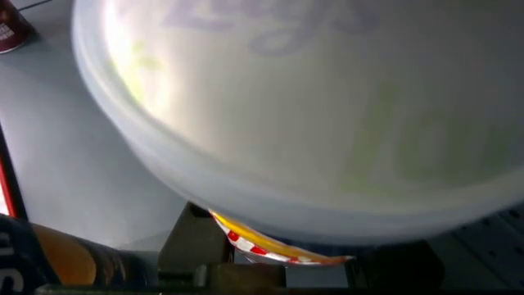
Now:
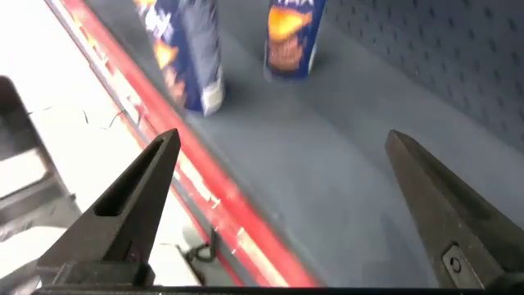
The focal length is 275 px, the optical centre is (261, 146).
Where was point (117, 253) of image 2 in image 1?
on the gripper
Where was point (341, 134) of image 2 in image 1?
out of view
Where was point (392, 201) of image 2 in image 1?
out of view
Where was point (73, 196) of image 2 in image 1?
out of view
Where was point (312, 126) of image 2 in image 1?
out of view
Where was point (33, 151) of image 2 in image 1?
out of view
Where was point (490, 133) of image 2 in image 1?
out of view
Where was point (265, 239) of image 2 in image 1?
out of view
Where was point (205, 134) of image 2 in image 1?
out of view
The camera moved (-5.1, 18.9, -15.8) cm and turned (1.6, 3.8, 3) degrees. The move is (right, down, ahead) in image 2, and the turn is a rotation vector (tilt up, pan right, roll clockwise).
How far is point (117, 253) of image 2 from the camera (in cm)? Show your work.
Match in image 1: it moves with the camera, so can't triangulate
Depth ≈ 7.4 cm
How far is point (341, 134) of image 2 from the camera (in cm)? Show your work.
Match in image 1: out of view, so can't triangulate
Depth ≈ 33.3 cm
